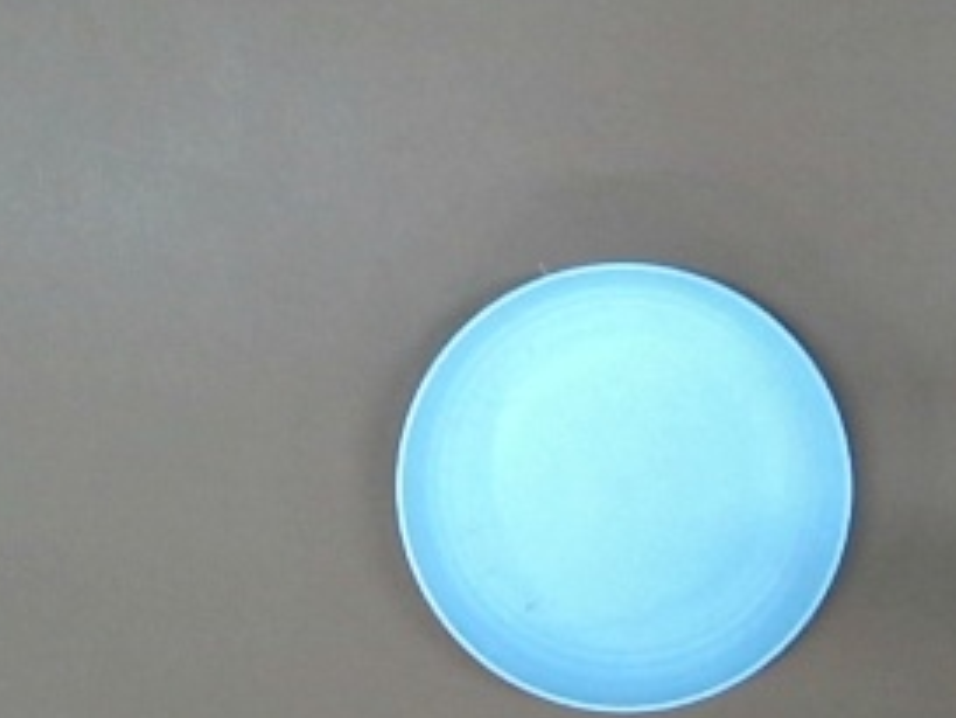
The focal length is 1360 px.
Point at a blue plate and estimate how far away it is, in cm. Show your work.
Location: (625, 492)
Opposite edges: (397, 486), (849, 486)
Size in pixels = 849 − 397 = 452 px
Physical size ≈ 19.8 cm
Distance = focal length × physical size ÷ size in pixels = 1360 × 19.8 ÷ 452 = 59.6 cm
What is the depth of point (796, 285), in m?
0.61
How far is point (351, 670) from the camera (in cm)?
63.2
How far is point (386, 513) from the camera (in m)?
0.62
